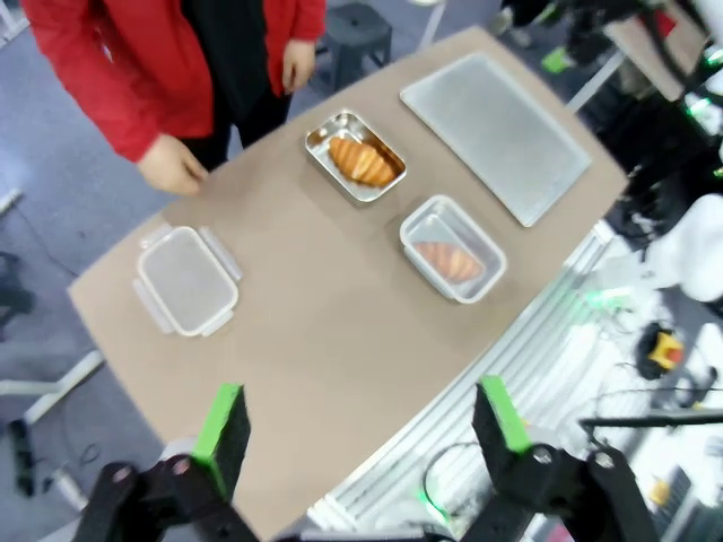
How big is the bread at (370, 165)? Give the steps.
Real span ≈ 12.7 cm
Opposite edges: (330, 155), (394, 171)
Apparent span = √((394 − 330)² + (171 − 155)²) = 66 px
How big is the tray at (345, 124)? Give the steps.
Real span ≈ 18.4 cm
Opposite edges: (325, 120), (385, 191)
Apparent span = √((385 − 325)² + (191 − 120)²) = 93 px
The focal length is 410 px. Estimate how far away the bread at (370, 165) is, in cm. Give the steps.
Depth = focal length × real span ÷ apparent span = 410 × 12.7 ÷ 66 = 78.9 cm
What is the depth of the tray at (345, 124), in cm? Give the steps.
Depth = focal length × real span ÷ apparent span = 410 × 18.4 ÷ 93 = 81.1 cm
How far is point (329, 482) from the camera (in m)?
0.637
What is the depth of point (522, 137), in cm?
88.0
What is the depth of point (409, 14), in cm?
211.5
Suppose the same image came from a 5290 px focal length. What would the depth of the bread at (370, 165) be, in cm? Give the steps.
Depth = focal length × real span ÷ apparent span = 5290 × 12.7 ÷ 66 = 1017.9 cm
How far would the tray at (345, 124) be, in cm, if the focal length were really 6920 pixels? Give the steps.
Depth = focal length × real span ÷ apparent span = 6920 × 18.4 ÷ 93 = 1369.1 cm
